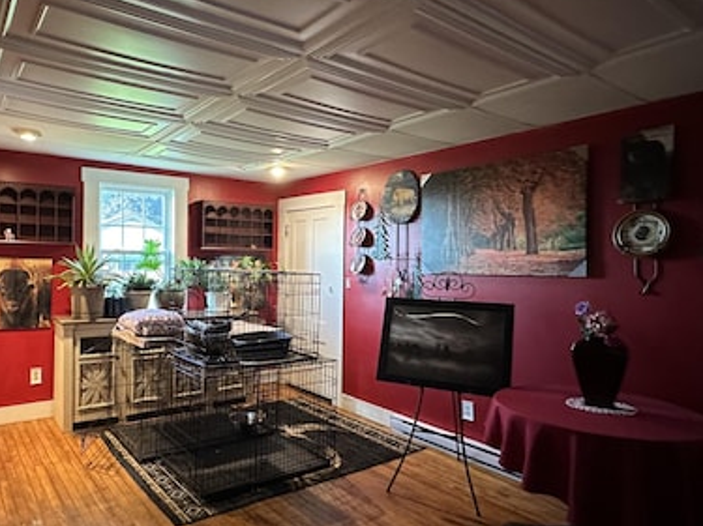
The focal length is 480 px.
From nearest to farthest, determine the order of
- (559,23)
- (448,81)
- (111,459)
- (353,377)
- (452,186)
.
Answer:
(559,23), (448,81), (111,459), (452,186), (353,377)

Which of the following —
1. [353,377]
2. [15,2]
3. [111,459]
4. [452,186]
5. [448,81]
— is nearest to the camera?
[15,2]

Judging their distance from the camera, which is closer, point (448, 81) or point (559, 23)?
point (559, 23)

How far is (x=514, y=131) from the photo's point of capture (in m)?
3.41

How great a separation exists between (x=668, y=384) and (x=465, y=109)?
5.89 ft

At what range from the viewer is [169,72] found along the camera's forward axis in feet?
6.94

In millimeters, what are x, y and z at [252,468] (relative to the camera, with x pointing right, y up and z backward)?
(-657, -1317, -2966)

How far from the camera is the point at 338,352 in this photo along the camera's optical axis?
14.9ft

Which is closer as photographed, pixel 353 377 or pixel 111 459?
pixel 111 459

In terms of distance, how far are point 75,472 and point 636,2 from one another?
356 cm

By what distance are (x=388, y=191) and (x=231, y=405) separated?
233cm

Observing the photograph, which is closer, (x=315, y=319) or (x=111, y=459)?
(x=111, y=459)

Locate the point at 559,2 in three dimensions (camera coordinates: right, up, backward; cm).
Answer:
(66, 87, -179)

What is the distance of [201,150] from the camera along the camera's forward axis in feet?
11.8

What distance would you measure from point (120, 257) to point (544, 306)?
11.1 ft

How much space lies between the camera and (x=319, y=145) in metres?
3.61

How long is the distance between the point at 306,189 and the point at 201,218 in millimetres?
1134

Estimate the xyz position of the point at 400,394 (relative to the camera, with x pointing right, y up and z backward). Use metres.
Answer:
(0.35, -1.08, -4.07)

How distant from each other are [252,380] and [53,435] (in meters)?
1.74

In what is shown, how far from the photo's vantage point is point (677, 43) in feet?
7.12

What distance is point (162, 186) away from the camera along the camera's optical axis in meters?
4.30

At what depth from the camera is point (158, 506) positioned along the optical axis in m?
2.46

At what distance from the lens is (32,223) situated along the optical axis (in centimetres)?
347
